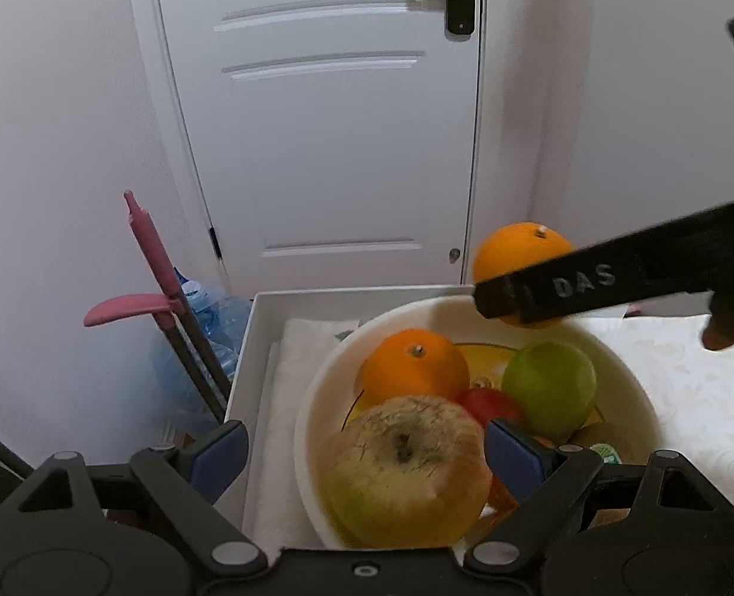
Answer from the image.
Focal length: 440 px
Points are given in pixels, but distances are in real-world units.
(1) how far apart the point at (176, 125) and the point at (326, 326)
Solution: 98.0 cm
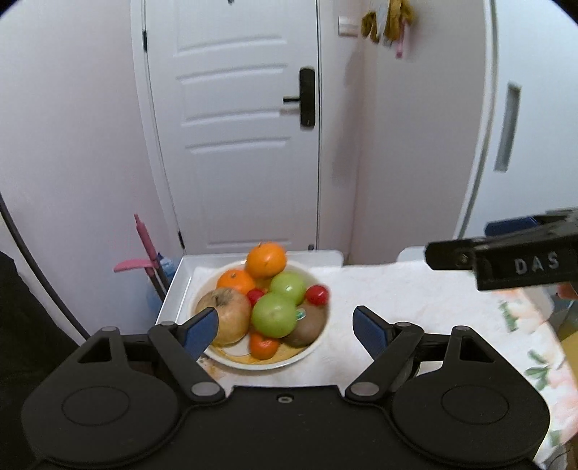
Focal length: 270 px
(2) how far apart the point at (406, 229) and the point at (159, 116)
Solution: 113.3 cm
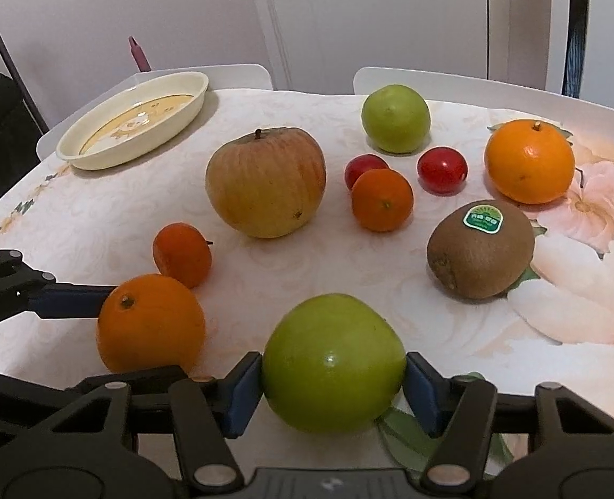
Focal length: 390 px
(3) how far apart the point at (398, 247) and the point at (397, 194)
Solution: 3.0 cm
